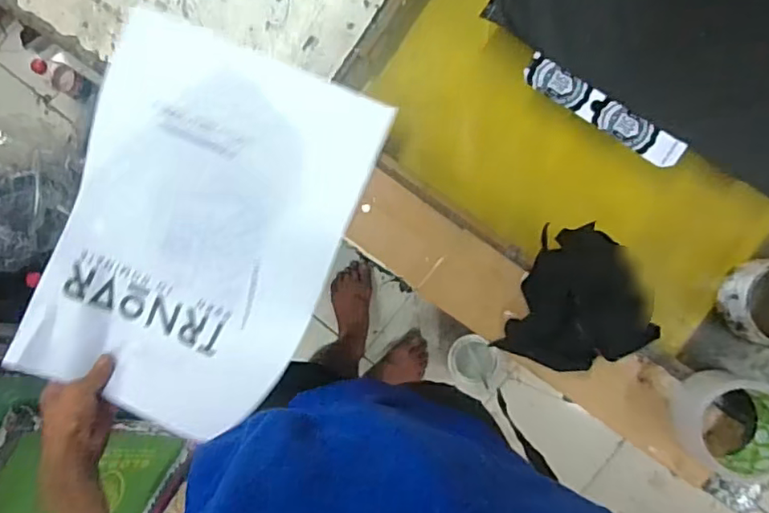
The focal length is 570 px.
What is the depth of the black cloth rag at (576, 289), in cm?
55.2
